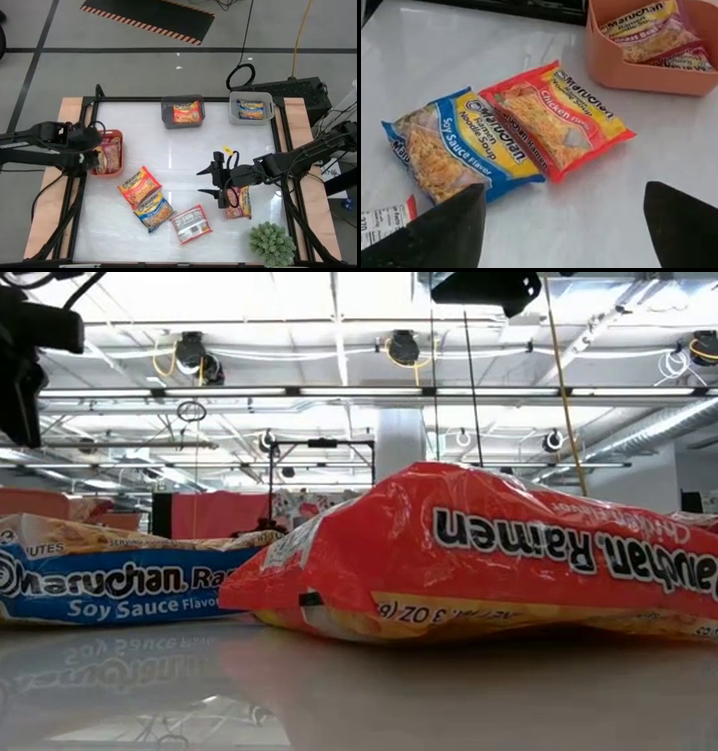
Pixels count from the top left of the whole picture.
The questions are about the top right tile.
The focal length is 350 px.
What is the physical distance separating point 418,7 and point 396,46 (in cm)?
11.4

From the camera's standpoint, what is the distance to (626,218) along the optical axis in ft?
1.14

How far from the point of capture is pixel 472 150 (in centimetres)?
33.4

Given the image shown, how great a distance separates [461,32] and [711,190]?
397mm

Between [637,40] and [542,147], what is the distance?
0.20m

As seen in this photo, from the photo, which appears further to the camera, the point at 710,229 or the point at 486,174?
the point at 486,174

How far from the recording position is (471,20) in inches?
21.62

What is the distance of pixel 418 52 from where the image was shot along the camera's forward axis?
18.75 inches

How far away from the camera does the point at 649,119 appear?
0.45 metres

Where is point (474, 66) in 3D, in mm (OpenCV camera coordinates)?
(-89, -92, 472)

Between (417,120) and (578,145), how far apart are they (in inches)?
6.51

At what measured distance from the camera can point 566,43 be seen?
540mm

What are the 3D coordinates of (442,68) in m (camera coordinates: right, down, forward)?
(-0.130, -0.087, 0.461)

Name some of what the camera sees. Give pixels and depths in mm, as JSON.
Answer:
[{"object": "blue packet", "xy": [453, 145], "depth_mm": 334}, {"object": "red packet", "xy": [555, 117], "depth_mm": 378}]

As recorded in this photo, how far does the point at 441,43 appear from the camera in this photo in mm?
497

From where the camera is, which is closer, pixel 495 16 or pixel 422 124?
pixel 422 124

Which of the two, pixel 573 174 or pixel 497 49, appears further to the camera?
pixel 497 49

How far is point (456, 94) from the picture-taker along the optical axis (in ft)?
1.26
